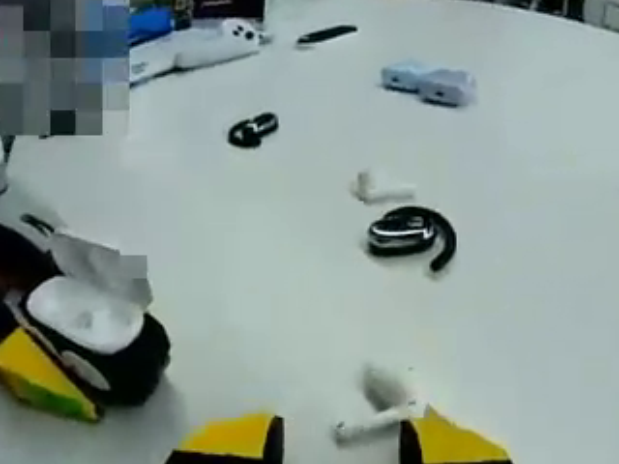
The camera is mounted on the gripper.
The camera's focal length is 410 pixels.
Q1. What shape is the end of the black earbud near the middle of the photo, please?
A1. A curved hook

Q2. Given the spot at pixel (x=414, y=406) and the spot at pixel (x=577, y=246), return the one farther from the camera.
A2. spot at pixel (x=577, y=246)

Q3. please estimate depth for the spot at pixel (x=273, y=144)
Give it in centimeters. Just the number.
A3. 30.3

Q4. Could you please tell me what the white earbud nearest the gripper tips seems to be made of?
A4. Hard plastic

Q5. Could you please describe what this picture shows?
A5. Several black and white earbuds and a few other small items are spread out on a white surface, with yellow and black gripper tips at the bottom edge.

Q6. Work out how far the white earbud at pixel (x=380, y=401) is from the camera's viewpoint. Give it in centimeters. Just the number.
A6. 13.3

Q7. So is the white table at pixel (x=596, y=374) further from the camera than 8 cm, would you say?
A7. yes

